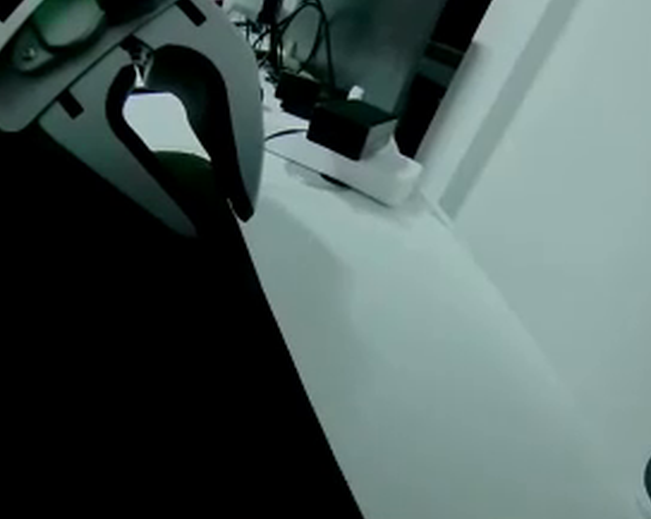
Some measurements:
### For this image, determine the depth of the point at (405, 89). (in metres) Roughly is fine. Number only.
0.43

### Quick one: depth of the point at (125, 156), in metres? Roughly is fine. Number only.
0.16

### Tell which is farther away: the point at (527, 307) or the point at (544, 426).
point at (527, 307)

